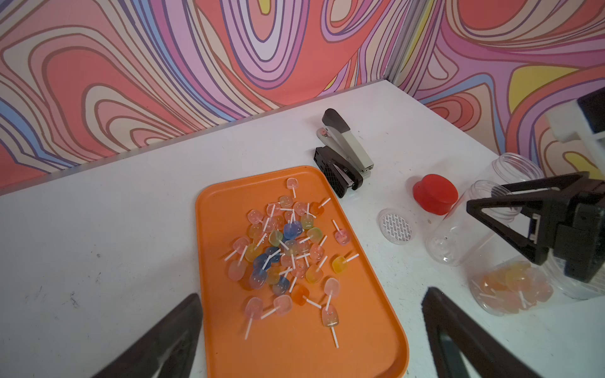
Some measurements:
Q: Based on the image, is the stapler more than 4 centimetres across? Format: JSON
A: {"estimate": true}
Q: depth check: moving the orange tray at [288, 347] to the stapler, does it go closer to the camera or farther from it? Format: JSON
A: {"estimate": "farther"}
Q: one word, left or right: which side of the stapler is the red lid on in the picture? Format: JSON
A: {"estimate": "right"}
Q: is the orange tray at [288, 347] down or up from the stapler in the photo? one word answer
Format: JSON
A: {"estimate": "down"}
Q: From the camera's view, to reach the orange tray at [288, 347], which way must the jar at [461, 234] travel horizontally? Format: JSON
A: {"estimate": "left"}
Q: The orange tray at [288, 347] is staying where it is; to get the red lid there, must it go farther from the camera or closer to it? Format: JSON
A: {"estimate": "closer"}
